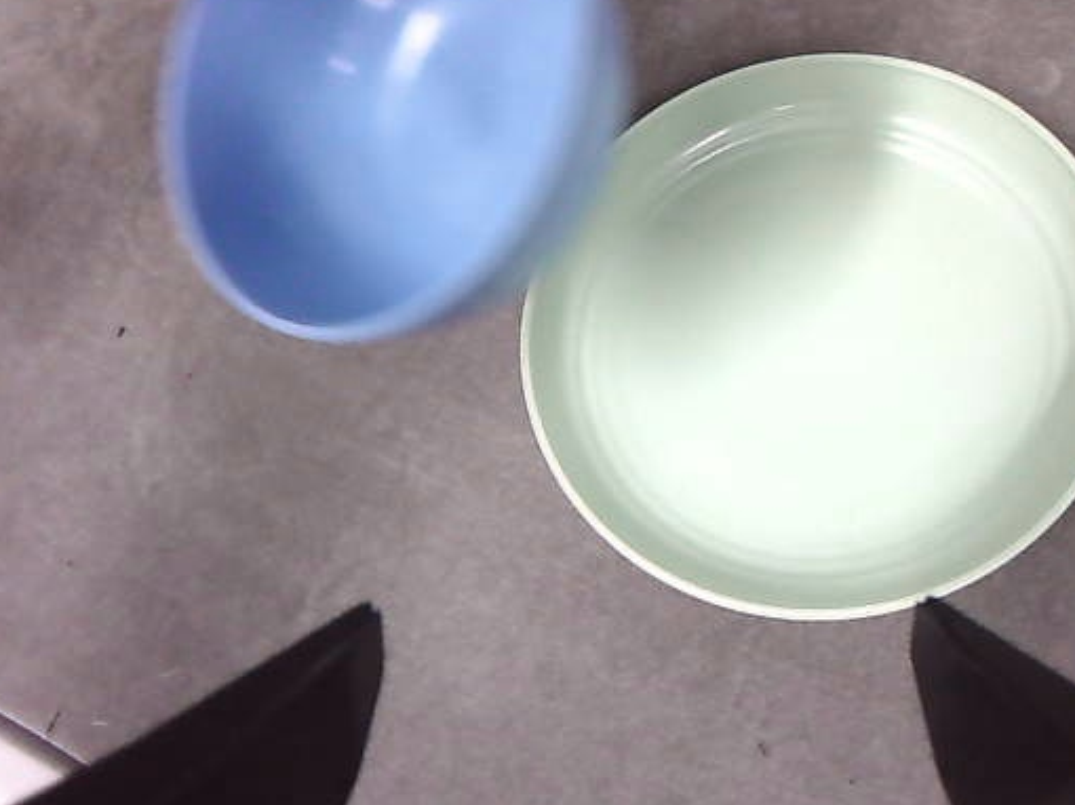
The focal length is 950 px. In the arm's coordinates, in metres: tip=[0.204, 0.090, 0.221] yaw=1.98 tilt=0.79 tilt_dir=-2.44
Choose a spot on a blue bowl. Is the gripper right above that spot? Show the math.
Blue bowl: at (393, 102)
Going straight down, the gripper lands at: (813, 721)
Error right in the image ≈ -0.110 m
Error up in the image ≈ 0.178 m
Image right, in the arm's axes = (cos(yaw), sin(yaw)) = (cos(1.98), sin(1.98)) = (-0.398, 0.917)
Image up, in the arm's axes = (-sin(yaw), cos(yaw)) = (-0.917, -0.398)
Move = error right * image right + error up * image up = -0.110 * (-0.398, 0.917) + 0.178 * (-0.917, -0.398) = (-0.119, -0.172) m
Target = tip + move = (0.204, 0.090) + (-0.119, -0.172) = (0.085, -0.082) m
Distance to move = sqrt((-0.119)^2 + (-0.172)^2) = 0.209 m
Lined up (within 0.02 m)? 0.209 >= 0.02, so no
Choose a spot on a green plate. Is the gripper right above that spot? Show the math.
Green plate: at (829, 338)
Going straight down, the gripper lands at: (813, 721)
Error right in the image ≈ 0.013 m
Error up in the image ≈ 0.128 m
Image right, in the arm's axes = (cos(yaw), sin(yaw)) = (cos(1.98), sin(1.98)) = (-0.398, 0.917)
Image up, in the arm's axes = (-sin(yaw), cos(yaw)) = (-0.917, -0.398)
Move = error right * image right + error up * image up = 0.013 * (-0.398, 0.917) + 0.128 * (-0.917, -0.398) = (-0.123, -0.039) m
Target = tip + move = (0.204, 0.090) + (-0.123, -0.039) = (0.081, 0.051) m
Distance to move = sqrt((-0.123)^2 + (-0.039)^2) = 0.129 m
Lined up (within 0.02 m)? 0.129 >= 0.02, so no
